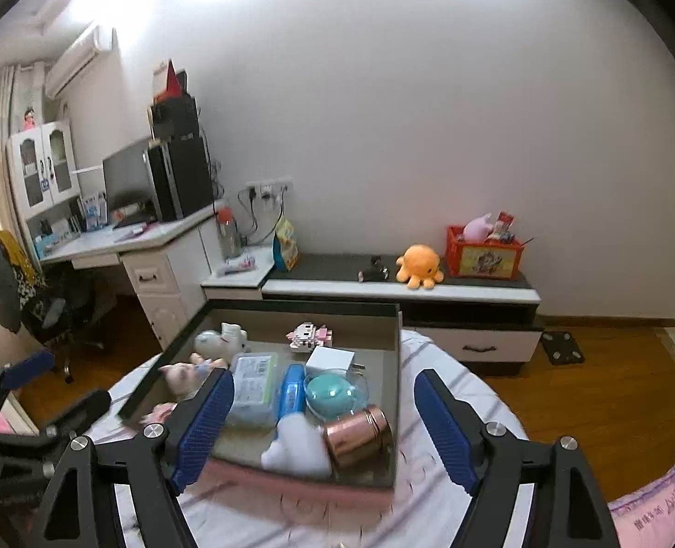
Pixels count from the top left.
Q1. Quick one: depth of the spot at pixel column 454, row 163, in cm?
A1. From where the picture was taken, the spot at pixel column 454, row 163 is about 113.9 cm away.

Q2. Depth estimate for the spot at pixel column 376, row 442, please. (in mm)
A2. The spot at pixel column 376, row 442 has a depth from the camera of 210 mm.

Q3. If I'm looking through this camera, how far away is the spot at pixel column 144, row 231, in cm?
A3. The spot at pixel column 144, row 231 has a depth from the camera of 105.3 cm.

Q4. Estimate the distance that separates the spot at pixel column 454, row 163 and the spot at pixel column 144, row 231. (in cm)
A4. Between the spot at pixel column 454, row 163 and the spot at pixel column 144, row 231, the distance is 141.0 cm.

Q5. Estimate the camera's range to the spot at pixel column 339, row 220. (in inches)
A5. The camera sees the spot at pixel column 339, row 220 at a depth of 53.3 in.

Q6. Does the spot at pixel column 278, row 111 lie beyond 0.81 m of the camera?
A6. yep

